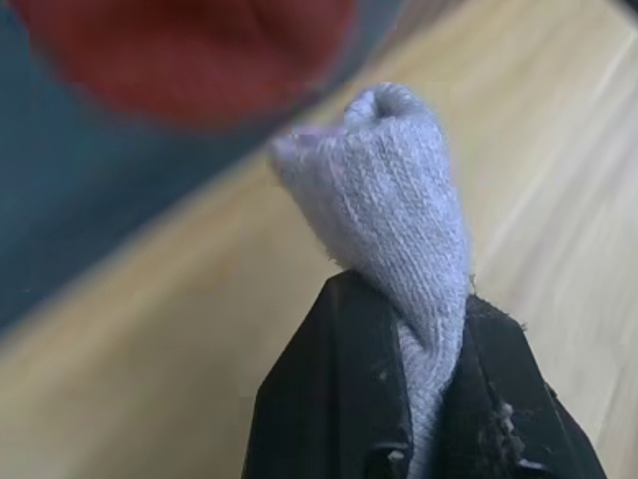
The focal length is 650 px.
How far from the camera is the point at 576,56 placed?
375 mm

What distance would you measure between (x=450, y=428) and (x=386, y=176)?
0.094 feet

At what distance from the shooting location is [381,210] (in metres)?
0.07

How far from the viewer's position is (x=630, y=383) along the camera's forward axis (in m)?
0.24

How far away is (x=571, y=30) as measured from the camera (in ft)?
1.29

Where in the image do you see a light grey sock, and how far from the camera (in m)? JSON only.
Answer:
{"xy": [387, 184], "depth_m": 0.074}

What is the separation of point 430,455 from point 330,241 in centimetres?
2.7

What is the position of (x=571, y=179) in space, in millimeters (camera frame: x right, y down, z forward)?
(118, -28, 300)

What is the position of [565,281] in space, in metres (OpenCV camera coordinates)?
(0.099, 0.017, 0.256)

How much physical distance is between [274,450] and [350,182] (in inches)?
1.20

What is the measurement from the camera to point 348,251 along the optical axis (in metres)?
0.08

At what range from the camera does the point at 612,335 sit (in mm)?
248

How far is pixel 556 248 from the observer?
26.6 centimetres

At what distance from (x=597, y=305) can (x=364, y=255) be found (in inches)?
8.29

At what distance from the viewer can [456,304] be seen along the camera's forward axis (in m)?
0.07
